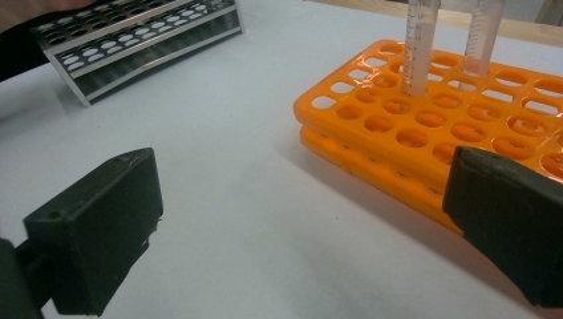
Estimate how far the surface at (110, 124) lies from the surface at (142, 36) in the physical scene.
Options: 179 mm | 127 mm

127 mm

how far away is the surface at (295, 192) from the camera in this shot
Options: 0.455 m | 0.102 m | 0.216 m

0.216 m

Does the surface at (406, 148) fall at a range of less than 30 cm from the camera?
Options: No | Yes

Yes

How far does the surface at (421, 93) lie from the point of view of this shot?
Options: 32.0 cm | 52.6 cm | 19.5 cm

19.5 cm

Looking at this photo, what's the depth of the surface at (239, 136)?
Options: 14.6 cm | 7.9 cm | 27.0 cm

27.0 cm

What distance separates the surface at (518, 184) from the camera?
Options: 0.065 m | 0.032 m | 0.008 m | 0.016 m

0.065 m

